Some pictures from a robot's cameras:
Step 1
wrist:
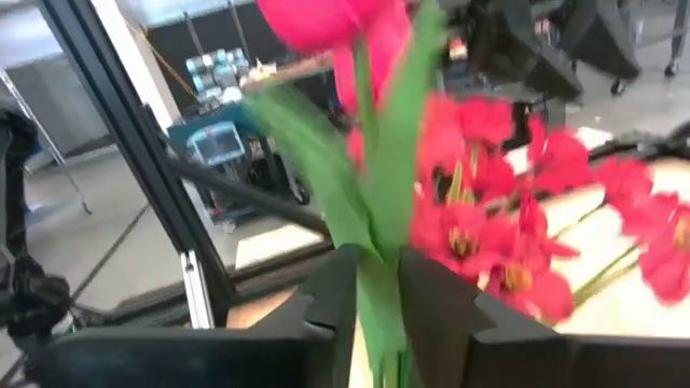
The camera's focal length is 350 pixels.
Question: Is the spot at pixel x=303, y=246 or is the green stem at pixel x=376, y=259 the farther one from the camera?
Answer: the spot at pixel x=303, y=246

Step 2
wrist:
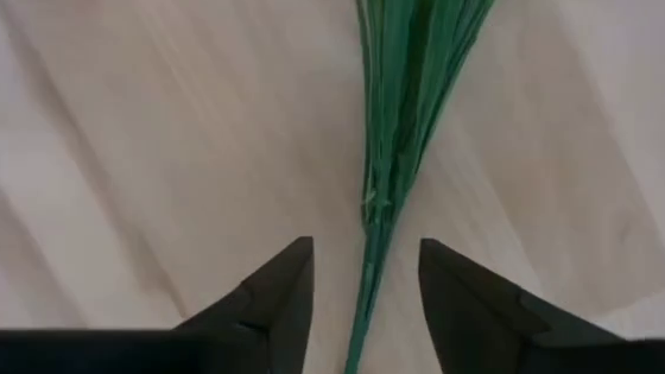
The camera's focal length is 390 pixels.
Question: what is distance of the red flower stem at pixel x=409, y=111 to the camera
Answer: 146 millimetres

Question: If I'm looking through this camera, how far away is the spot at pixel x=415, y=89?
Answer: 145 millimetres

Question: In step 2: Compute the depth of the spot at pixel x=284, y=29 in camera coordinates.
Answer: 148 millimetres

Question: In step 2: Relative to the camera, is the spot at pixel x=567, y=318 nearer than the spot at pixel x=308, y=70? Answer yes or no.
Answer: yes

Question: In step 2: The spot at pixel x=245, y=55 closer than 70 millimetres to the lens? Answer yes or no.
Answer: no

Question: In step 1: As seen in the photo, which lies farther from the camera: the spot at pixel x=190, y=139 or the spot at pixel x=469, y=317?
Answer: the spot at pixel x=190, y=139

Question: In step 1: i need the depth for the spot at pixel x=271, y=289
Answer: 491 millimetres

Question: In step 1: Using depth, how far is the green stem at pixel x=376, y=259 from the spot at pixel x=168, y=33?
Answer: 3836 millimetres

